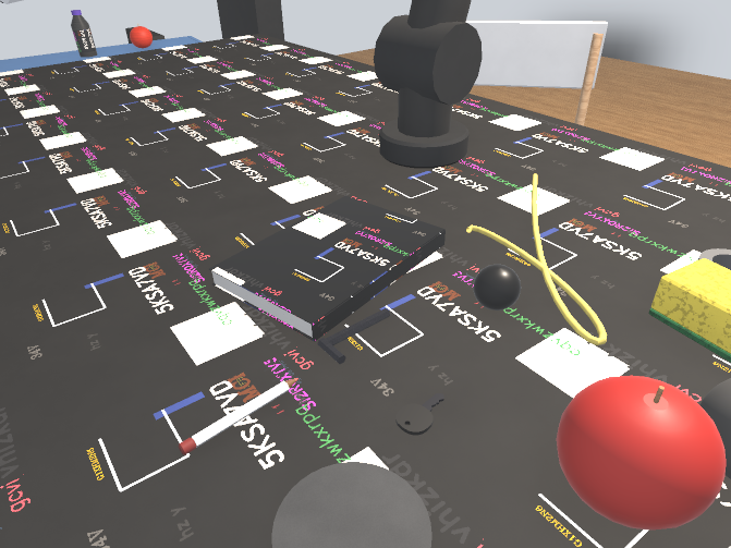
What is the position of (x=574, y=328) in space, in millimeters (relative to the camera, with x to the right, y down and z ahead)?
(171, 45, 444)

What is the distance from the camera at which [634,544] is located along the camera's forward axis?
0.966ft

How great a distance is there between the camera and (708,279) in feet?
1.434

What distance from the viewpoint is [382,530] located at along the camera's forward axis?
0.978ft

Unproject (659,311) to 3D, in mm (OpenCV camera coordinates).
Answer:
(244, 31, 453)

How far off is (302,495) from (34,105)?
3.448 feet

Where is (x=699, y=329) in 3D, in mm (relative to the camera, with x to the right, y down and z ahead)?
(261, 44, 427)

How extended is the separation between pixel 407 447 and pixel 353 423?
4.1cm

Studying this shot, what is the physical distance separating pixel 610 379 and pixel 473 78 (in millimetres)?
519

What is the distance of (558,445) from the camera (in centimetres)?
30.8

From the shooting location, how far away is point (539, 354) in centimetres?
42.4

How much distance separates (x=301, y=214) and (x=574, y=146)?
1.401ft

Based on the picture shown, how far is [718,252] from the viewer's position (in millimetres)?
510

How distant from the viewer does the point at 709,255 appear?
505 mm

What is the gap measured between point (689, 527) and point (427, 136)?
55.3 cm

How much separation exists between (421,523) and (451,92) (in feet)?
1.804

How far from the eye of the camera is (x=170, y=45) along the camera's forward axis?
1.958 meters

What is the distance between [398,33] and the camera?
0.695m

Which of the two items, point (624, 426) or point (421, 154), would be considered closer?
point (624, 426)
